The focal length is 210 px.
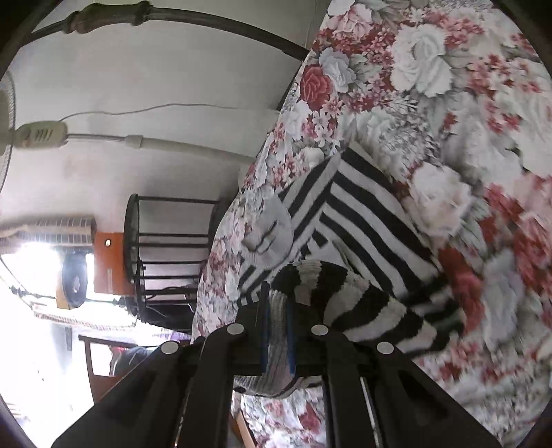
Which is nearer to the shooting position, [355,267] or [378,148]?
[378,148]

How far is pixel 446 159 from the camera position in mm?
132

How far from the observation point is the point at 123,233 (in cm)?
59.7

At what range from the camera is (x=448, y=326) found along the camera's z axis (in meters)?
0.12

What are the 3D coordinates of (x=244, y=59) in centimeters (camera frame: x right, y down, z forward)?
(-10.9, -58.4, 52.4)

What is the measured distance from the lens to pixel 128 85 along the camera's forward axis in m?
0.45

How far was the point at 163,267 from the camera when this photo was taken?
3.934 feet

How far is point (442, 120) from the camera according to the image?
123mm

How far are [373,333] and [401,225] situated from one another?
99 millimetres

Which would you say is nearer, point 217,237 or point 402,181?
point 402,181

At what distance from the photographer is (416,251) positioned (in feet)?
0.51

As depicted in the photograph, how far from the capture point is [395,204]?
0.17m

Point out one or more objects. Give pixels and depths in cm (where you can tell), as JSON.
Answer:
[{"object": "floral bedspread", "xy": [465, 103]}, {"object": "collar", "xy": [267, 237], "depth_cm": 36.5}, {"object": "fan", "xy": [34, 134]}, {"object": "striped sleeve", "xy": [379, 310], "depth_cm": 12.5}, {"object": "black wire rack", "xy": [165, 248]}]

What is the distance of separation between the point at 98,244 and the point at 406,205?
2.761 ft

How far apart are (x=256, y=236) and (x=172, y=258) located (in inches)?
40.06

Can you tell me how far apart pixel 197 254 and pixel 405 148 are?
1240 millimetres

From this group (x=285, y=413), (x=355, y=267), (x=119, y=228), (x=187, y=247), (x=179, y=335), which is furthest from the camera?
(x=179, y=335)

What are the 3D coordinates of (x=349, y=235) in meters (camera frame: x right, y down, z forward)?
(0.084, 0.001, 0.236)
